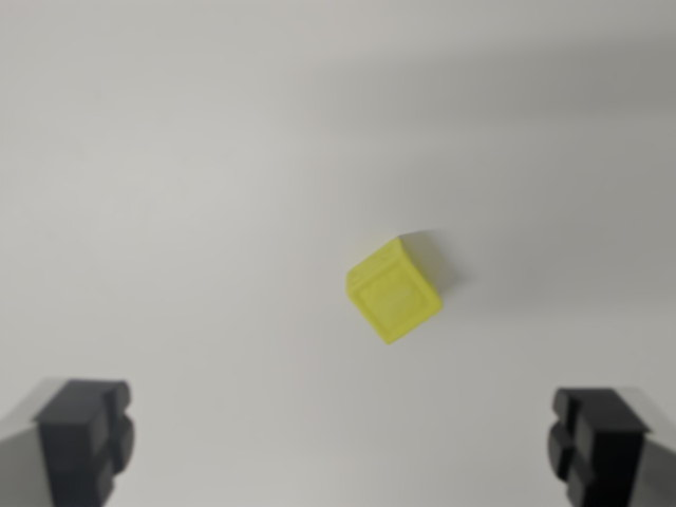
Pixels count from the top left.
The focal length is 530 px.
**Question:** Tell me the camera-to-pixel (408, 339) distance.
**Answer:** about 46.2 cm

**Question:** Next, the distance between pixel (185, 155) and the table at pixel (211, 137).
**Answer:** about 2.6 cm

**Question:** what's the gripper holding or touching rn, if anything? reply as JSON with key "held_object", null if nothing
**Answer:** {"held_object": null}

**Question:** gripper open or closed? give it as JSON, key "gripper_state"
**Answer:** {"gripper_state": "open"}

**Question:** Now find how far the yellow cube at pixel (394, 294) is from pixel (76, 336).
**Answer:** about 28.3 cm

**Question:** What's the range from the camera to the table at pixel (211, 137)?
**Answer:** about 42.4 cm

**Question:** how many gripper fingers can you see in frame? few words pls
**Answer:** two gripper fingers

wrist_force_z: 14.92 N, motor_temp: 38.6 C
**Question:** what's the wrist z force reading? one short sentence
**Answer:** The wrist z force reads 14.92 N.

